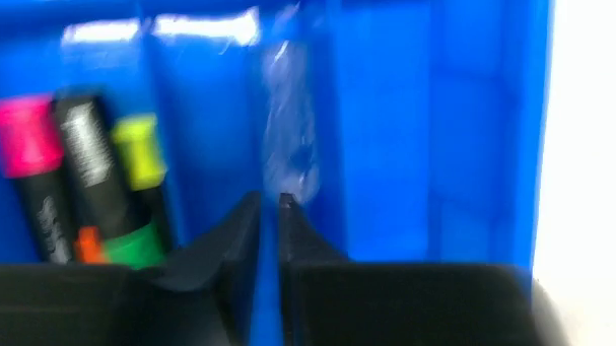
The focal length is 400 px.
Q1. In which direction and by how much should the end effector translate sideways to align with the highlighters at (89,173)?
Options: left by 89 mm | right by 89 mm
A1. left by 89 mm

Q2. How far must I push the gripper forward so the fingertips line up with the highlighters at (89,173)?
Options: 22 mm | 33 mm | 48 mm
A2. 33 mm

